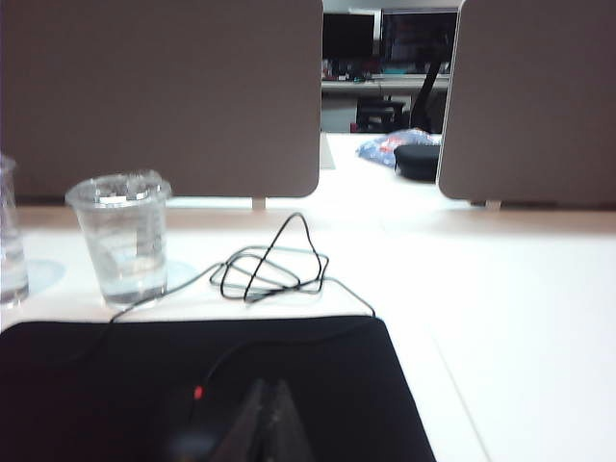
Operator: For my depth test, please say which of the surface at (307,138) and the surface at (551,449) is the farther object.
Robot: surface at (307,138)
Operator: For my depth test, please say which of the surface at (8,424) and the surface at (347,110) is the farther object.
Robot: surface at (347,110)
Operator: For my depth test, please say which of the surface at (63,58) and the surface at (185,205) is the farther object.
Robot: surface at (185,205)
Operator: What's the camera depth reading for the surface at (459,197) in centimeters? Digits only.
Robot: 74.2
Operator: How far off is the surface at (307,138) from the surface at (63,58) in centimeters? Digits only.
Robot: 37.3
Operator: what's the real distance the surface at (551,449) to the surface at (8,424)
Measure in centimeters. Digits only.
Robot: 37.9
